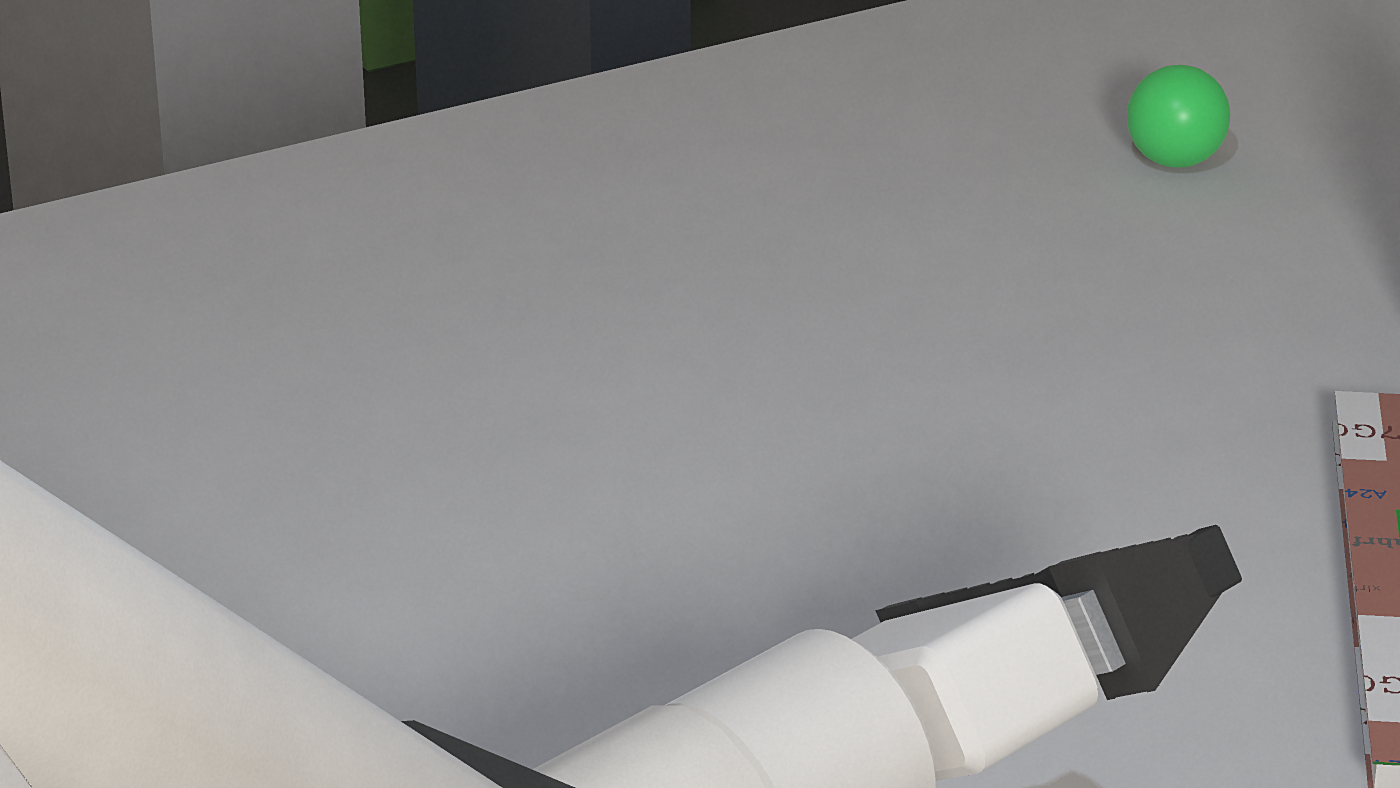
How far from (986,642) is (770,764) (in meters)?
0.068

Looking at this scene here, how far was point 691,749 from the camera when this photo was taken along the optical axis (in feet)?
2.826

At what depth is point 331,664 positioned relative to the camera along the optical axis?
3.654 ft

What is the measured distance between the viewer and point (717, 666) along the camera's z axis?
111.1cm

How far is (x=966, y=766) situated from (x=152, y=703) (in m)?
0.323

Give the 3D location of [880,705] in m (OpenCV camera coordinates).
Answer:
(0.046, 0.080, 0.886)

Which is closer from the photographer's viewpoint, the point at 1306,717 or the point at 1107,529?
the point at 1306,717

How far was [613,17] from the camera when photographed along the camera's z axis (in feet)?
9.276

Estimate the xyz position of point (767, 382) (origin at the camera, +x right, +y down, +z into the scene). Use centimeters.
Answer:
(2.5, -0.4, 128.3)

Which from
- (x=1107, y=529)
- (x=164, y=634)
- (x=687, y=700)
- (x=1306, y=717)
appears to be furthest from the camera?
(x=1107, y=529)

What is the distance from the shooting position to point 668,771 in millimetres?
855

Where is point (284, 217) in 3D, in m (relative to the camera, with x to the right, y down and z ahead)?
(-0.169, -0.072, 1.413)

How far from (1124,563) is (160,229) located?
60.2cm

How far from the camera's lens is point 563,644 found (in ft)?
3.686

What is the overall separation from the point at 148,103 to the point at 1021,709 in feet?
6.356

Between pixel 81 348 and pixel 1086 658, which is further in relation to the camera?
pixel 81 348

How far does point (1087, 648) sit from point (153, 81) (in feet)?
6.242

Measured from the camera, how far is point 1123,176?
4.737 ft

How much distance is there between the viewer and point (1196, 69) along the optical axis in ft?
4.714

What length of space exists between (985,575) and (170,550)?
0.905ft

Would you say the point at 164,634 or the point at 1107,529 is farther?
the point at 1107,529

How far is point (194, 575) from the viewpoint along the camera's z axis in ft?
3.816

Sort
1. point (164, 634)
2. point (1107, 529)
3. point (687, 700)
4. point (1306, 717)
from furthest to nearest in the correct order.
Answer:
point (1107, 529) > point (1306, 717) > point (687, 700) > point (164, 634)
